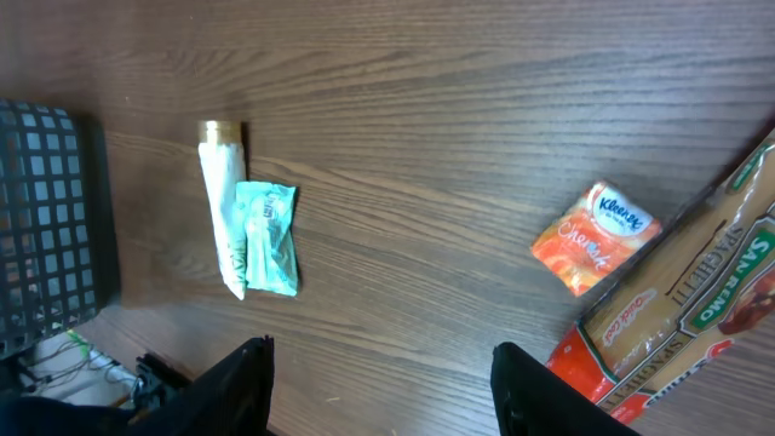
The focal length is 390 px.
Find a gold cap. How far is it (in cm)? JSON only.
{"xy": [219, 132], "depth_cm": 44.0}
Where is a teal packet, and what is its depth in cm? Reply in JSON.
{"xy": [264, 199], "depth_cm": 43.9}
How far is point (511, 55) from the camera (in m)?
0.312
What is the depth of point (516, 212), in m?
0.327
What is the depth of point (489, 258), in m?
0.344
